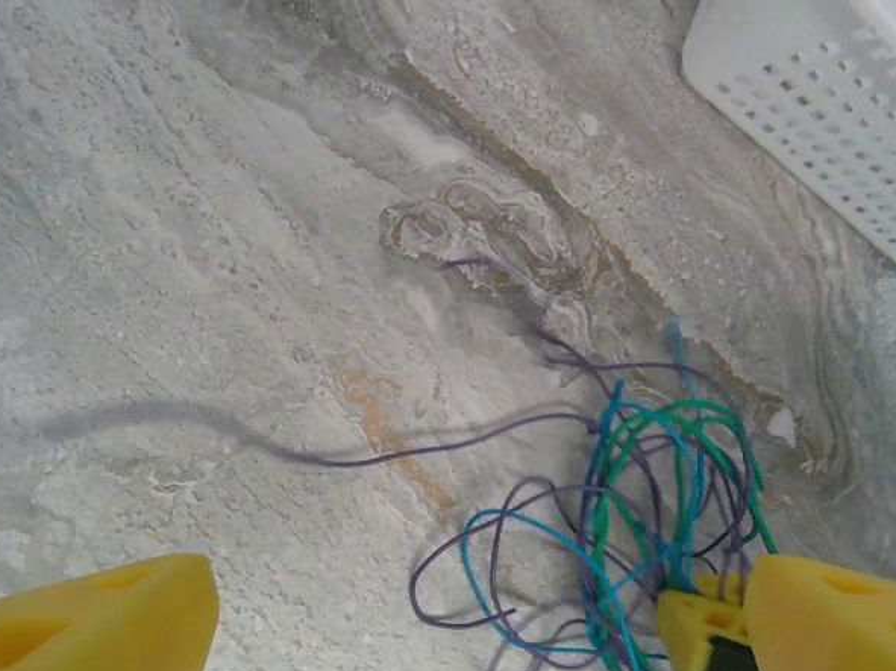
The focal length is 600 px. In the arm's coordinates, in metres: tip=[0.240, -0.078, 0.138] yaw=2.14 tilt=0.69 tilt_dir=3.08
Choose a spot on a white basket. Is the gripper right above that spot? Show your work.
White basket: pixel (836, 84)
Where the gripper would land: (321, 496)
Offset right in the image ~ 0.176 m
Offset up in the image ~ 0.156 m
Image right, in the arm's axes = (cos(yaw), sin(yaw)) = (cos(2.14), sin(2.14)) = (-0.539, 0.842)
Image up, in the arm's axes = (-sin(yaw), cos(yaw)) = (-0.842, -0.539)
Move = offset right * image right + offset up * image up = 0.176 * (-0.539, 0.842) + 0.156 * (-0.842, -0.539) = (-0.226, 0.064) m
Goal = tip + move = (0.240, -0.078) + (-0.226, 0.064) = (0.014, -0.014) m
Distance to move = sqrt((-0.226)**2 + 0.064**2) = 0.235 m
Lined up (within 0.02 m)? 0.235 >= 0.02, so no
